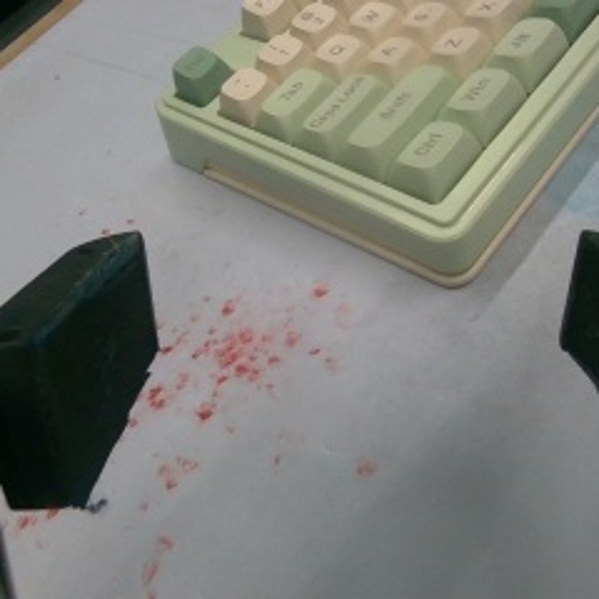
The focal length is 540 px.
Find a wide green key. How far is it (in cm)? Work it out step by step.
Location: (200, 68)
Opposite edges: (181, 99), (213, 54)
Span in pixels = √((213 − 181)² + (99 − 54)²) = 55 px
True span ≈ 2.0 cm
Depth = focal length × true span ÷ span in pixels = 540 × 2.0 ÷ 55 = 19.6 cm
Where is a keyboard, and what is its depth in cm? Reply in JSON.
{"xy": [393, 116], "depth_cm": 15.7}
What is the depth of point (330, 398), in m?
0.15
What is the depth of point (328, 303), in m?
0.17
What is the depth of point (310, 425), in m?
0.15
